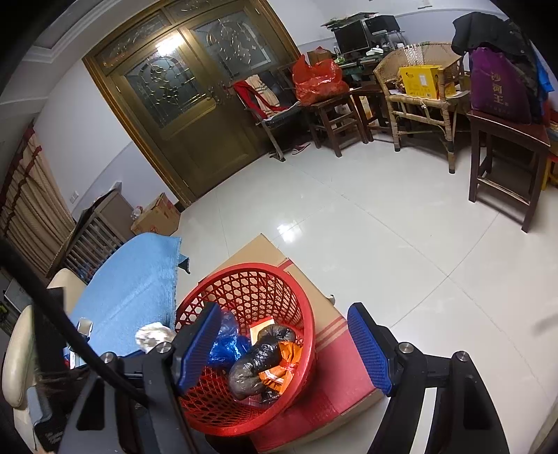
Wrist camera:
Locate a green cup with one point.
can't see any green cup
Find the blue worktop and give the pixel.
(136, 290)
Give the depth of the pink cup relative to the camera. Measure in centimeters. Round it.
not in frame
